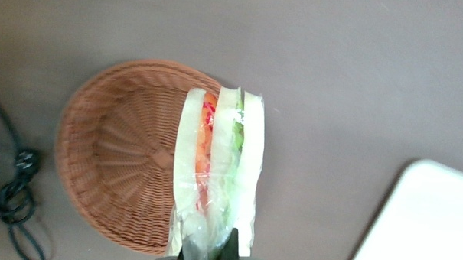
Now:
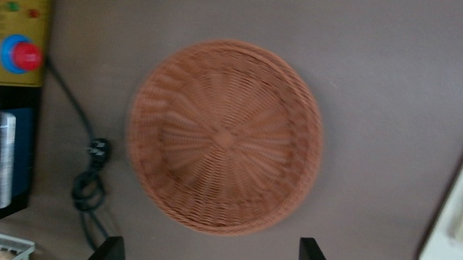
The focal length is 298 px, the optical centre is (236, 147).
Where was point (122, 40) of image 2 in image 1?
[50, 43]
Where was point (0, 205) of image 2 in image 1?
out of view
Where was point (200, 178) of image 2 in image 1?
[138, 195]
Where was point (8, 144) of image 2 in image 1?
out of view
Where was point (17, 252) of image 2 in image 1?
out of view
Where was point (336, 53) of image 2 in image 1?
[279, 79]
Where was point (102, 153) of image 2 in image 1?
[30, 165]
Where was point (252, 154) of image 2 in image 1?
hidden
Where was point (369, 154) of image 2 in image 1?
[305, 179]
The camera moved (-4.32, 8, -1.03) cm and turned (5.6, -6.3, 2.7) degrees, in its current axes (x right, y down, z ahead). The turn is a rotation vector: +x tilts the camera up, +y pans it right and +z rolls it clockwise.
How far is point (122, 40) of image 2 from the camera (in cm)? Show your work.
Same point in image 1: (50, 43)
Lens distortion: small
Corrected for the turn = (50, 43) rotated by (-5.6, 6.3, -2.7) degrees = (93, 87)
Parallax in y = 87 - 40 = 47 px
Pixels from centre = 87 - 147 = -60 px
Depth = (focal length * move down - pixels from centre * move ahead) / parallax = (298 * 8 - (-60) * (-1.03)) / 47 = (2384 - 61.8) / 47 = 2322.2 / 47 = 49.4 cm
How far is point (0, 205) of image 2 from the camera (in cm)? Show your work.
Same point in image 1: out of view, so can't triangulate
Depth by eye ~ 45.1 cm
